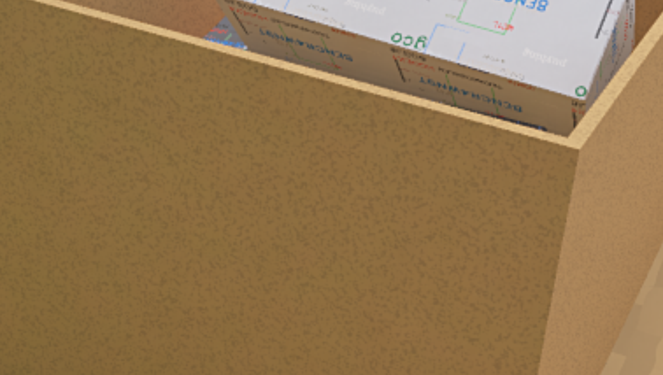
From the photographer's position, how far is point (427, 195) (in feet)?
1.260

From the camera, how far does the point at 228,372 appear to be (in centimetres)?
47.4

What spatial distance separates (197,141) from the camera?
1.393 ft

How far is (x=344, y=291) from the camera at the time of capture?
0.422m

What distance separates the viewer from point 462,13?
486 mm

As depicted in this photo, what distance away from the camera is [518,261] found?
37.8 cm
